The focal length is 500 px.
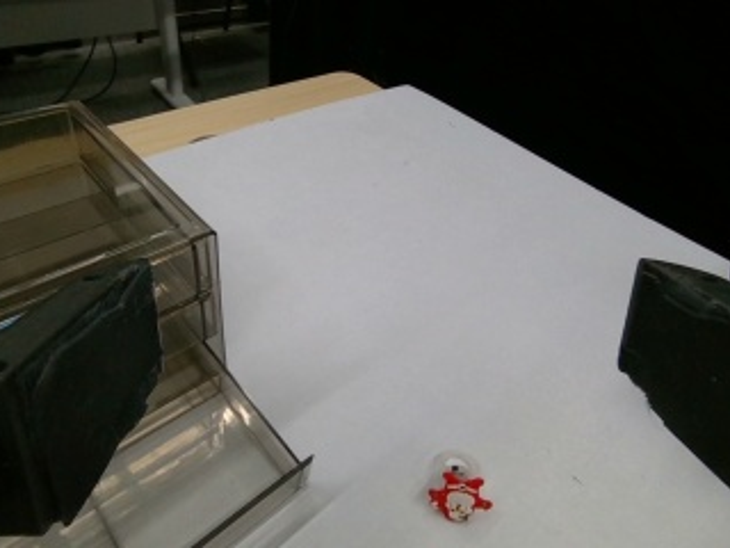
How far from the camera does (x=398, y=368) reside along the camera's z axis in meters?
0.289

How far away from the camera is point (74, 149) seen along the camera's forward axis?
0.836ft

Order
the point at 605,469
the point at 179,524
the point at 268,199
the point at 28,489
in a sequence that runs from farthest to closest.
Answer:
the point at 268,199 > the point at 605,469 > the point at 179,524 > the point at 28,489

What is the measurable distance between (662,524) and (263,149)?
380 millimetres

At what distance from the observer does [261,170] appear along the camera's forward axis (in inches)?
16.14

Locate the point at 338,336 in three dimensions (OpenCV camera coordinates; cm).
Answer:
(-1.6, 3.8, 30.0)

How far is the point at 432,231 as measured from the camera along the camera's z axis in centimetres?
38.7

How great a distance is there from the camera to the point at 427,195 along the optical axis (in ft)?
1.384

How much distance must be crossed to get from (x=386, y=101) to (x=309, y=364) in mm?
355

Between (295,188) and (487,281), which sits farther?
(295,188)

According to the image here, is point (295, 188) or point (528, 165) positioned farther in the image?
point (528, 165)

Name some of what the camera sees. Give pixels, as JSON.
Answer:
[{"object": "smoky clear box", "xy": [21, 215]}]

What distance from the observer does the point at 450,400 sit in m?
0.280

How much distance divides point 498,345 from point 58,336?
0.918 ft

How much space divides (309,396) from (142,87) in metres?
1.923

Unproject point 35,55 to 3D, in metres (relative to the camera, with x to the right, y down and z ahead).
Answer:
(-1.274, -0.843, 1.882)

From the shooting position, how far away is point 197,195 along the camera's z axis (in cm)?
37.3

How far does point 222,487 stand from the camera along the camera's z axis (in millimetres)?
226
